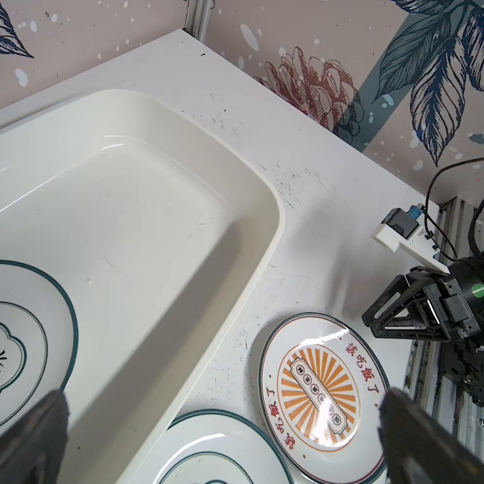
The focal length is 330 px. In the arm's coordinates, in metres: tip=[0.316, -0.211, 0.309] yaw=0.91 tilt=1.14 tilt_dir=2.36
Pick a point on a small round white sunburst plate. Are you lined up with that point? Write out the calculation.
Small round white sunburst plate: at (323, 376)
Spot straight below the gripper: (146, 466)
Offset right in the image ~ 0.211 m
Offset up in the image ~ 0.088 m
Image right, in the arm's axes = (cos(yaw), sin(yaw)) = (cos(0.91), sin(0.91)) = (0.614, 0.790)
Image up, in the arm's axes = (-sin(yaw), cos(yaw)) = (-0.790, 0.614)
Move = offset right * image right + offset up * image up = 0.211 * (0.614, 0.790) + 0.088 * (-0.790, 0.614) = (0.060, 0.221) m
Target = tip + move = (0.316, -0.211) + (0.060, 0.221) = (0.376, 0.010) m
Distance to move = sqrt(0.060**2 + 0.221**2) = 0.229 m
Lined up (within 0.02 m)? 0.229 >= 0.02, so no
